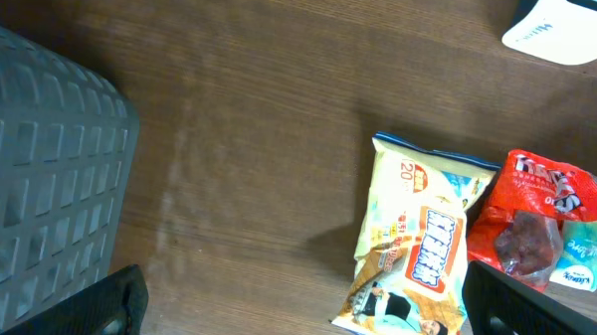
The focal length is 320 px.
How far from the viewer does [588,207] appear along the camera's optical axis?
29.7cm

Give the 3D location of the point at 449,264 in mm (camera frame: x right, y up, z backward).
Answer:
(149, -96, -313)

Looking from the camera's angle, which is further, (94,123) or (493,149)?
(493,149)

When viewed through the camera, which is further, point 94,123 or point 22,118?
point 94,123

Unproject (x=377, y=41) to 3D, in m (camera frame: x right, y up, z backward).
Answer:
(0.085, 0.135, -0.341)

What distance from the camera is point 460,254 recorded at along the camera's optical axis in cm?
31.1

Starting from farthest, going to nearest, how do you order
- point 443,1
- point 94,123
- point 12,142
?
point 443,1
point 94,123
point 12,142

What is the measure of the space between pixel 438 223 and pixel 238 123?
9.08 inches

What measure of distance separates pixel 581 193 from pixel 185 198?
400 mm

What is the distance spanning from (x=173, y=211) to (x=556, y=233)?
0.398 meters

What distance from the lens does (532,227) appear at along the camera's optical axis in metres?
0.308

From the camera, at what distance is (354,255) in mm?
349

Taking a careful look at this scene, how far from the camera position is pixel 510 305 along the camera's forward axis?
0.239 ft

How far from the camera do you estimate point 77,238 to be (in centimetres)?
27.1

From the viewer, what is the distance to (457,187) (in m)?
0.305

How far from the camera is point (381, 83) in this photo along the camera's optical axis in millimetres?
344

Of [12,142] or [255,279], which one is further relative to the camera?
[255,279]

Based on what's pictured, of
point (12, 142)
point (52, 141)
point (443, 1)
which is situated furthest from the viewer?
point (443, 1)

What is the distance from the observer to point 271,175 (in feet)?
1.168

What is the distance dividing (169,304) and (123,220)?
0.359 feet

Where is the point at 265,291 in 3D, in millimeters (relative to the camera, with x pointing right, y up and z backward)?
(-37, -141, -366)

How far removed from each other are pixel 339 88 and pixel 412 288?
217 millimetres

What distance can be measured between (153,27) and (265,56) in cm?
12.4
